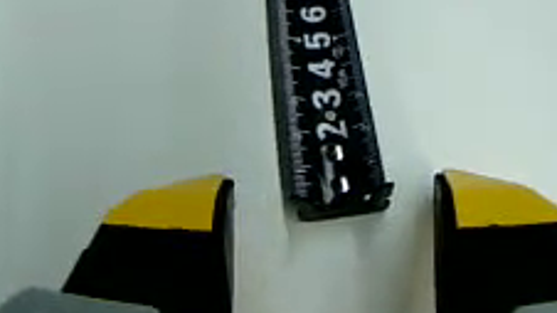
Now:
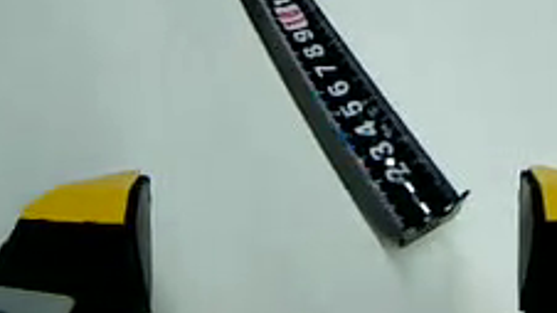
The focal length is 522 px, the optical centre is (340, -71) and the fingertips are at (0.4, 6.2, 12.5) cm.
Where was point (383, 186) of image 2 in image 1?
[306, 139]
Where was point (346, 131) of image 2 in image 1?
[296, 63]
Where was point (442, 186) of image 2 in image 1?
[373, 167]
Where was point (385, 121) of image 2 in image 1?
[346, 67]
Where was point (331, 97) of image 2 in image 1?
[300, 21]
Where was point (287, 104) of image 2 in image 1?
[256, 17]
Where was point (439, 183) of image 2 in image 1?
[372, 162]
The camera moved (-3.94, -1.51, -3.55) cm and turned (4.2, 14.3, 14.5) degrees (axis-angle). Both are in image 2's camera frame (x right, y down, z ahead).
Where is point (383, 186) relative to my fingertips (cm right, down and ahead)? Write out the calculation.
Same point in image 1: (306, 139)
Lens distortion: large, but it has little effect on this depth
Without the rotation = (306, 139) rotated by (-4.2, -14.3, -14.5) degrees = (232, 212)
Parallax in x = 232 - 383 = -151 px
Pixels from centre = 232 - 340 = -108 px
Depth = (focal length * move right - pixels from centre * move ahead) / parallax = (522 * (-3.94) - (-108) * (-3.55)) / (-151) = (-2056.68 - 383.4) / (-151) = -2440.08 / (-151) = 16.2 cm
Right of the camera ≈ 1.5 cm
Down from the camera ≈ 8.7 cm
Offset = (right, down, depth) - fingertips = (1.5, 8.7, 16.2) - (0.4, 6.2, 12.5) = (1.1, 2.5, 3.7) cm
Is that point where the fingertips would close? no
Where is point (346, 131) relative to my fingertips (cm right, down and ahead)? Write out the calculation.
Same point in image 1: (296, 63)
Lens distortion: small
Without the rotation = (296, 63) rotated by (-4.2, -14.3, -14.5) degrees = (201, 136)
Parallax in x = 201 - 346 = -145 px
Pixels from centre = 201 - 340 = -139 px
Depth = (focal length * move right - pixels from centre * move ahead) / parallax = (522 * (-3.94) - (-139) * (-3.55)) / (-145) = (-2056.68 - 493.45) / (-145) = -2550.13 / (-145) = 17.6 cm
Right of the camera ≈ 0.2 cm
Down from the camera ≈ 7.2 cm
Offset = (right, down, depth) - fingertips = (0.2, 7.2, 17.6) - (0.4, 6.2, 12.5) = (-0.2, 1.0, 5.1) cm
Is that point where the fingertips would close? no
